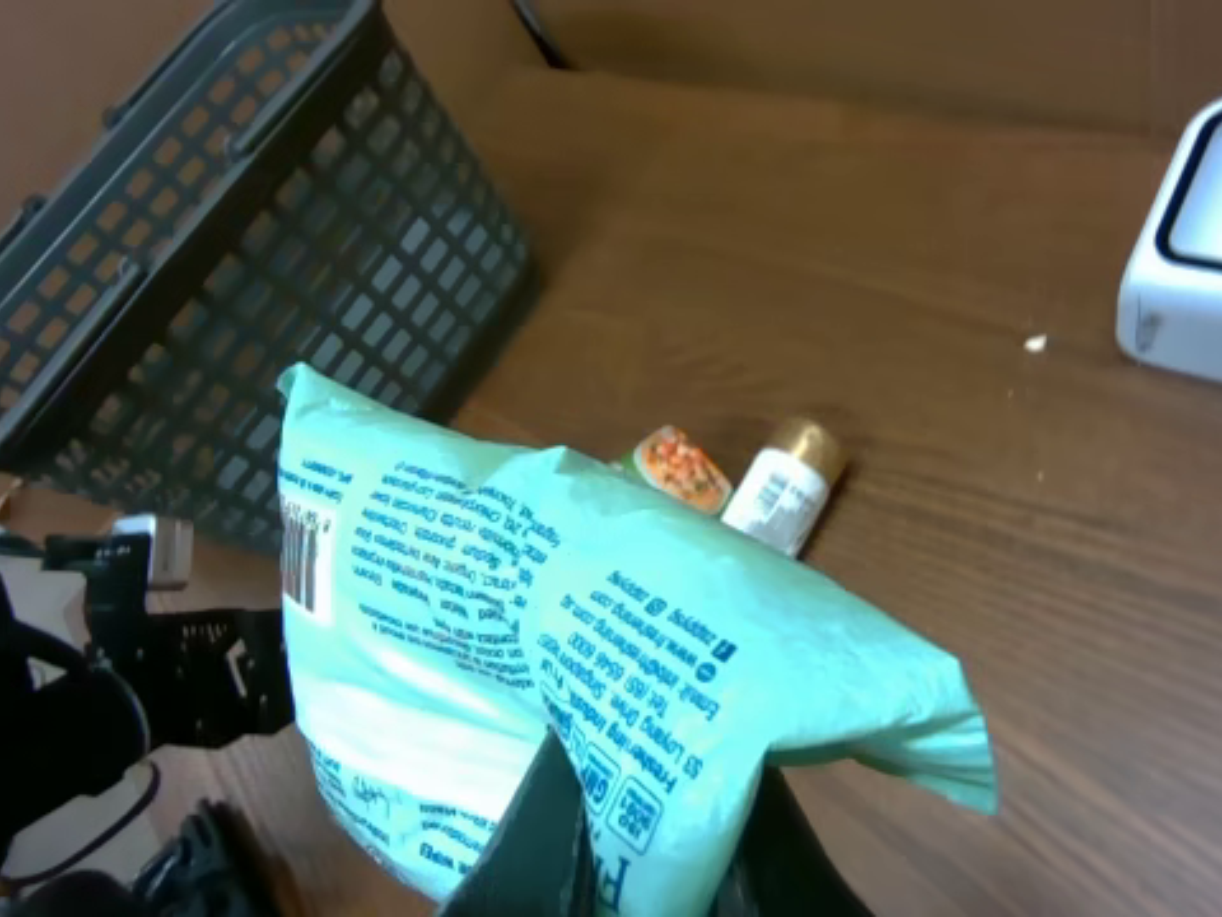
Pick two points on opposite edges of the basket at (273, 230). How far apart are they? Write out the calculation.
Real size ≈ 35.7 cm
Edge pixels: (50, 484), (439, 105)
Size in pixels = √((439 - 50)² + (484 - 105)²) = 543 px
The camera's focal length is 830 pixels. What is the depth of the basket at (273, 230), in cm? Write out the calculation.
Depth = focal length × real size / size in pixels = 830 × 35.7 / 543 = 54.6 cm
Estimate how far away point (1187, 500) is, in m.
0.42
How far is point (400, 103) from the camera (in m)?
0.57
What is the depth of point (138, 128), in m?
0.69
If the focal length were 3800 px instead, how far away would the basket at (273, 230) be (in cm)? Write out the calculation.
Depth = focal length × real size / size in pixels = 3800 × 35.7 / 543 = 249.8 cm
